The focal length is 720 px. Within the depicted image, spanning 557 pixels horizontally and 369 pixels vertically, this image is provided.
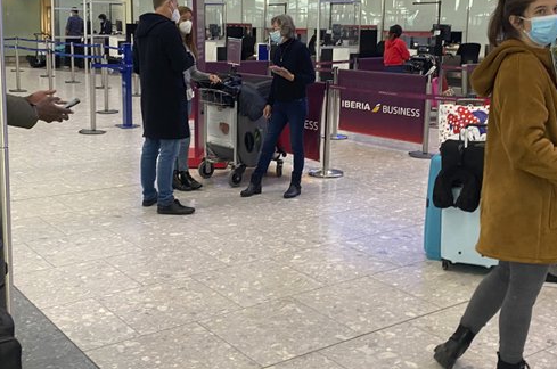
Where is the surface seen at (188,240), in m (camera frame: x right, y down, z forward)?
(-0.62, 0.38, 4.95)

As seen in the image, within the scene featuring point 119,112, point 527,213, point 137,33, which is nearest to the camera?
point 527,213

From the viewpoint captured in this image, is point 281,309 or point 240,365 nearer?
point 240,365

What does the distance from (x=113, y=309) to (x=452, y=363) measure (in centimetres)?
172

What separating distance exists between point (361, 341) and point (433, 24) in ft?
41.4

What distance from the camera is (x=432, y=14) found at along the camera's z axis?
15185 millimetres

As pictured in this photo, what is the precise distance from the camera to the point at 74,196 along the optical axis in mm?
6104

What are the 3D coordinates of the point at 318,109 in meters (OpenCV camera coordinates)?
(0.39, -0.73, 7.02)

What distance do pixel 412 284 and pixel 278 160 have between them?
302 centimetres

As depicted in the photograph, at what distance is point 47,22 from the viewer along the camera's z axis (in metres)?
22.3

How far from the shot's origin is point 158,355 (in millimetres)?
3276

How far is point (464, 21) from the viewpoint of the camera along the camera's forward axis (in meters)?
14.7

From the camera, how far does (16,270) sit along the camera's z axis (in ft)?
14.0

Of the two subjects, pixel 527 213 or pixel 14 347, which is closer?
pixel 14 347

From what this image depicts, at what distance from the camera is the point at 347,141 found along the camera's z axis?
918 centimetres

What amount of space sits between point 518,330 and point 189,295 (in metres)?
1.80

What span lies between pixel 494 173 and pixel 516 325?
59cm

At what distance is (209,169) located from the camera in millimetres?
6929

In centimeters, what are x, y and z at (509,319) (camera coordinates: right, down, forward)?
(88, 52, 285)

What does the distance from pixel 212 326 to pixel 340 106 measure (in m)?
6.20

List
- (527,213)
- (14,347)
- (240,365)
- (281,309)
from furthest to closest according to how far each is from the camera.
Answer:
1. (281,309)
2. (240,365)
3. (527,213)
4. (14,347)

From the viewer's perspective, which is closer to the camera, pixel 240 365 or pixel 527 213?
pixel 527 213

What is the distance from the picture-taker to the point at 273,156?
279 inches
